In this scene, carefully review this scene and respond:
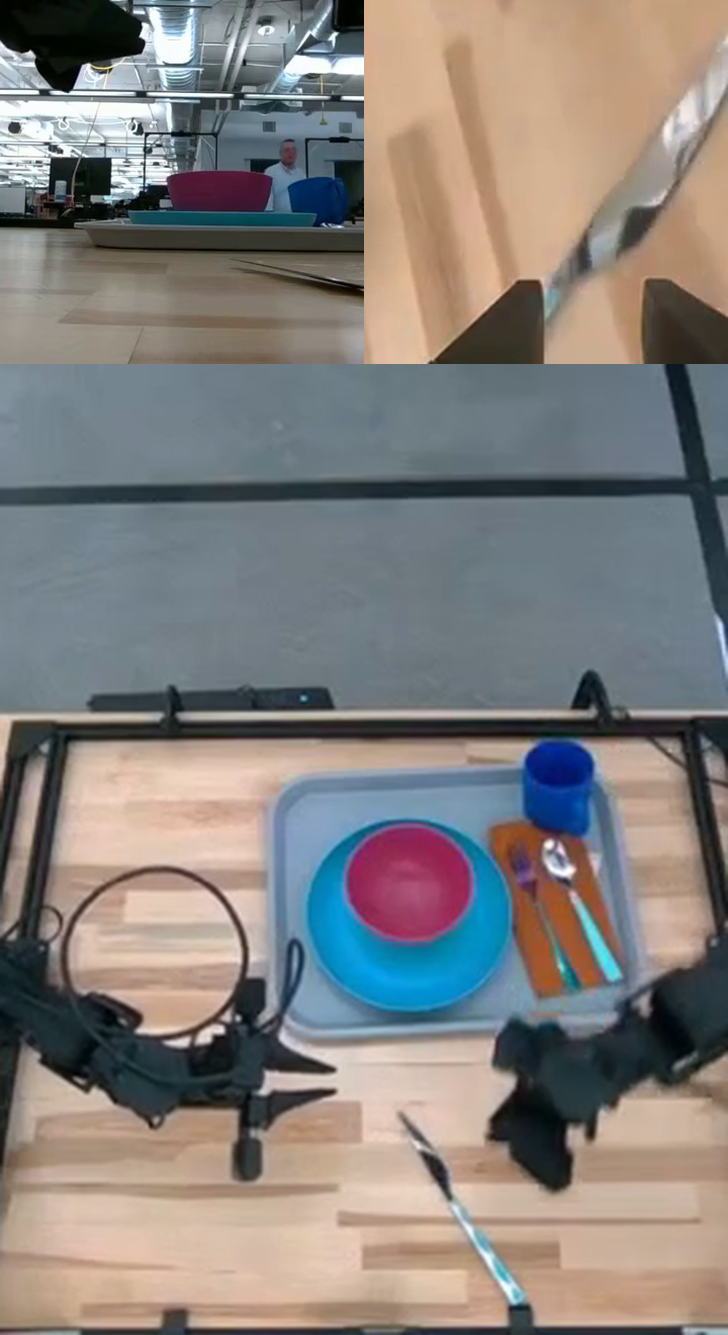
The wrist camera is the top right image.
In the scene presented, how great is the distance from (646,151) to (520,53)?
0.247ft

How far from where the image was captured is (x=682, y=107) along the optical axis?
0.234 meters

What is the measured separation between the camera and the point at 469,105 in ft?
0.945

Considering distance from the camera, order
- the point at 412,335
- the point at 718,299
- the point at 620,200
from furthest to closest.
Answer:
the point at 412,335
the point at 620,200
the point at 718,299

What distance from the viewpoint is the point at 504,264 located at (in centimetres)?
26.3

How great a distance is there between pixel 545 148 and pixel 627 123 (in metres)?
0.037

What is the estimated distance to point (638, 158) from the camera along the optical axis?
0.787 feet

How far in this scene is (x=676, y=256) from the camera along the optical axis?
8.89 inches

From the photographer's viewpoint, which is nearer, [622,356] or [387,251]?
[622,356]

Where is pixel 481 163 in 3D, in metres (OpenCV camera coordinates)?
(-0.028, -0.008, 0.279)

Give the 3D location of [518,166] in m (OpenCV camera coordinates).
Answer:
(-0.011, -0.006, 0.268)

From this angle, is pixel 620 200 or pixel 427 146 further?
pixel 427 146

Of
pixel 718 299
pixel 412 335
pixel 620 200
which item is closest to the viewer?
pixel 718 299

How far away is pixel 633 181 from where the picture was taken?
0.239 meters

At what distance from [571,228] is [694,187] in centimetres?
5.0

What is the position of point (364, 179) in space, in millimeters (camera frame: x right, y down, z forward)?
(-88, -1, 315)

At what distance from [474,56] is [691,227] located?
127mm

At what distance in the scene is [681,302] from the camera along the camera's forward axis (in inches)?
3.71

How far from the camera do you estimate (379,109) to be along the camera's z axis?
0.318 m

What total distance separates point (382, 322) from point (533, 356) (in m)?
0.229

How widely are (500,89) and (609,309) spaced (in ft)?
0.347

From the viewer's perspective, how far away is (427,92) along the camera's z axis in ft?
0.994

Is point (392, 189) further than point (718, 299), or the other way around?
point (392, 189)
